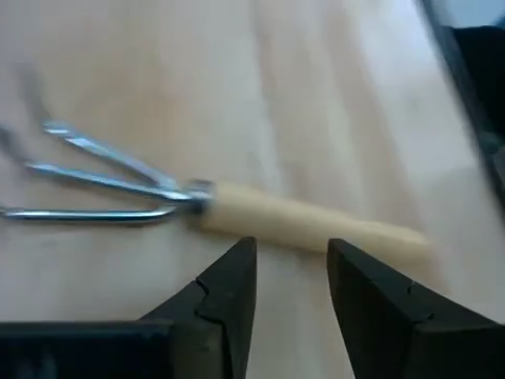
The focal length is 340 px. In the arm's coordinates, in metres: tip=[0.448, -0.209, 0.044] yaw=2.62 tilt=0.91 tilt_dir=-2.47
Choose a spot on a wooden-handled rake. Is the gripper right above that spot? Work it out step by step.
Wooden-handled rake: at (290, 223)
Going straight down, the gripper lands at: (268, 266)
Gap right in the image ≈ 0.004 m
Gap up in the image ≈ 0.014 m
Image right, in the arm's axes = (cos(yaw), sin(yaw)) = (cos(2.62), sin(2.62)) = (-0.867, 0.498)
Image up, in the arm's axes = (-sin(yaw), cos(yaw)) = (-0.498, -0.867)
Move = gap right · image right + gap up · image up = 0.004 · (-0.867, 0.498) + 0.014 · (-0.498, -0.867) = (-0.010, -0.010) m
Target = tip + move = (0.448, -0.209) + (-0.010, -0.010) = (0.438, -0.219) m
Length of the move = √((-0.010)² + (-0.010)²) = 0.014 m
Lined up (within 0.02 m)? 0.014 < 0.02, so yes
